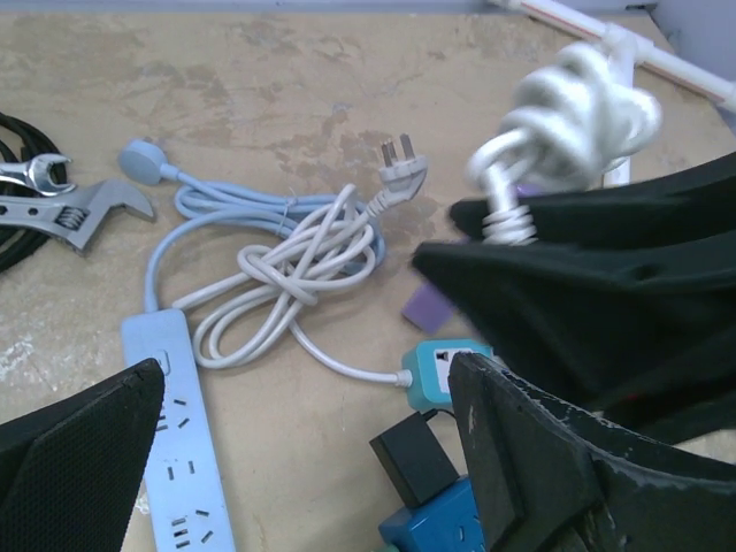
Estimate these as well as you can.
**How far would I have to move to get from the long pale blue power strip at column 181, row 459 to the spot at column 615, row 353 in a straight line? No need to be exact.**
262 mm

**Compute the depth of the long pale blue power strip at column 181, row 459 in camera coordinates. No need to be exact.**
303 mm

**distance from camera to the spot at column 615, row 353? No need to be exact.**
151 mm

